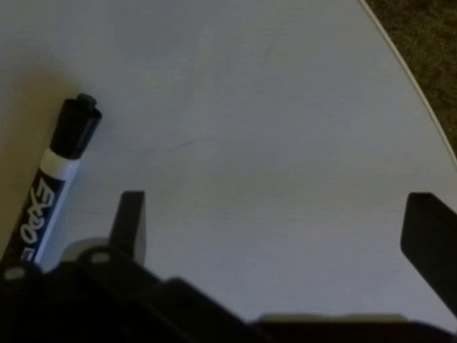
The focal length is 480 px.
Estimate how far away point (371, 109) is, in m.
0.25
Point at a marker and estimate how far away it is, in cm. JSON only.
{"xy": [40, 200], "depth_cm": 23.8}
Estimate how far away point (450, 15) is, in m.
1.07
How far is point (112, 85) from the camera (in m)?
0.23
